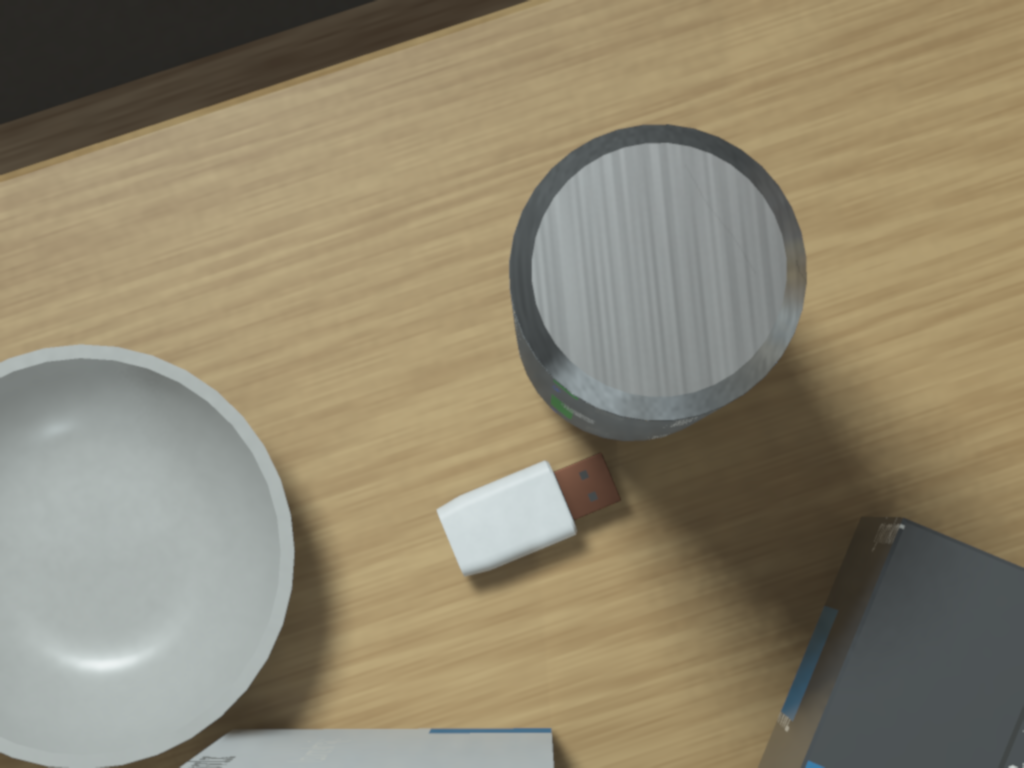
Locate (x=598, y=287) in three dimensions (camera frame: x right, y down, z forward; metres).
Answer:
(0.015, -0.017, 0.432)

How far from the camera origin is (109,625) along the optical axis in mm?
560

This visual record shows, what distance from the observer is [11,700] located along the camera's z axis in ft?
1.80

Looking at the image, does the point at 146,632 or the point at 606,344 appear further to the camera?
the point at 146,632

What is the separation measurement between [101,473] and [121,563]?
0.83 inches

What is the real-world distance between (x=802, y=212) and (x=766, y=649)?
0.10 meters

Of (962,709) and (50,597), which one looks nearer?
(962,709)

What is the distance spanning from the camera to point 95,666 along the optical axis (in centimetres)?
55.9

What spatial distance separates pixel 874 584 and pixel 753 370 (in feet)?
0.28

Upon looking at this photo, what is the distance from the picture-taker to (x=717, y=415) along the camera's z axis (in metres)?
0.56

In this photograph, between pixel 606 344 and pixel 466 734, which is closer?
pixel 606 344

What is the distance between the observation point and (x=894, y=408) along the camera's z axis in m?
0.56

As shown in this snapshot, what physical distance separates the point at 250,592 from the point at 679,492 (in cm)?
10.1

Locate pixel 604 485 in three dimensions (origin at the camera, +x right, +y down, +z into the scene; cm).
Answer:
(2.1, 2.3, 55.7)

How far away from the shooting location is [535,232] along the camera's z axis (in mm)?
433

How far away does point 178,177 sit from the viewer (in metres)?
0.57

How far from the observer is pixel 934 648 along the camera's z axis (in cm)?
49.5
